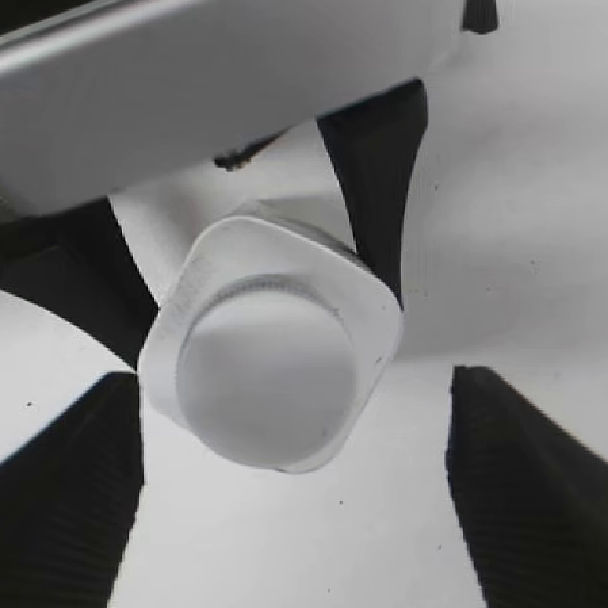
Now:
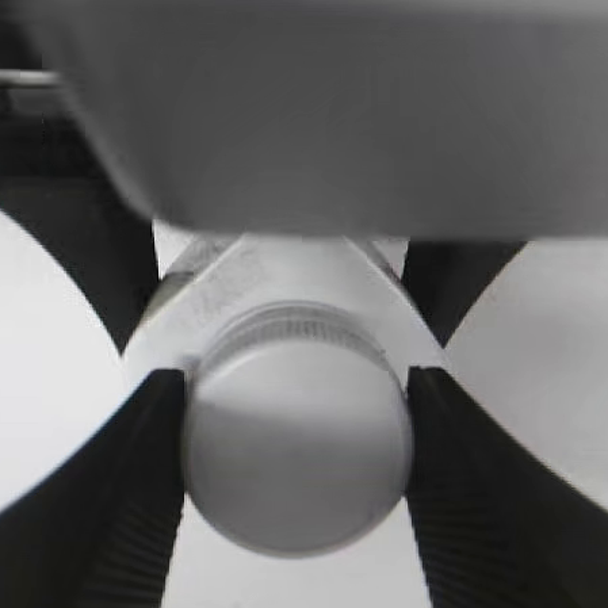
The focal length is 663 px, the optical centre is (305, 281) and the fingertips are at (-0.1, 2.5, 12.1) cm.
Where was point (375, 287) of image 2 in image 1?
[302, 249]
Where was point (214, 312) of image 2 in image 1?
[185, 311]
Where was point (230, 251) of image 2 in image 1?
[186, 264]
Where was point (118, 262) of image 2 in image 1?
[115, 304]
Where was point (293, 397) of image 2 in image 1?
[248, 327]
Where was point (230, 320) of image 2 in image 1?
[197, 310]
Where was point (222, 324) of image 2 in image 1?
[192, 315]
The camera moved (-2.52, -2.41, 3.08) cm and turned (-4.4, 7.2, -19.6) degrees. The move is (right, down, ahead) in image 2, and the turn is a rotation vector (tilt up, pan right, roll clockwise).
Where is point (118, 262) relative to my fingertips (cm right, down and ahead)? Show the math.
Match in image 1: (115, 304)
Lens distortion: small
Corrected for the turn = (115, 304) rotated by (4.4, -7.2, 19.6) degrees = (34, 171)
Parallax in y = 171 - 262 = -91 px
Pixels from centre = 171 - 281 = -110 px
Depth = (focal length * move down - pixels from centre * move ahead) / parallax = (663 * (-2.41) - (-110) * 3.08) / (-91) = (-1597.83 - (-338.8)) / (-91) = -1259.03 / (-91) = 13.8 cm
Right of the camera = (x - centre x) * depth / focal length = (118 - 305) * 13.8 / 663 = -3.9 cm
Down from the camera = (y - centre y) * depth / focal length = (262 - 281) * 13.8 / 663 = -0.4 cm
Offset = (right, down, depth) - fingertips = (-3.9, -0.4, 13.8) - (-0.1, 2.5, 12.1) = (-3.8, -2.9, 1.7) cm
If I closed now, would that point be between the fingertips? no
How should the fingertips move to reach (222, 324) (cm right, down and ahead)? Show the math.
Match in image 1: (192, 315)
Lens distortion: small
Corrected for the turn = (192, 315) rotated by (4.4, -7.2, 19.6) degrees = (109, 210)
Parallax in y = 210 - 324 = -114 px
Pixels from centre = 210 - 281 = -71 px
Depth = (focal length * move down - pixels from centre * move ahead) / parallax = (663 * (-2.41) - (-71) * 3.08) / (-114) = (-1597.83 - (-218.68)) / (-114) = -1379.15 / (-114) = 12.1 cm
Right of the camera = (x - centre x) * depth / focal length = (222 - 305) * 12.1 / 663 = -1.5 cm
Down from the camera = (y - centre y) * depth / focal length = (324 - 281) * 12.1 / 663 = 0.8 cm
Offset = (right, down, depth) - fingertips = (-1.5, 0.8, 12.1) - (-0.1, 2.5, 12.1) = (-1.4, -1.7, 0.0) cm
If I closed now, would that point be between the fingertips? maybe
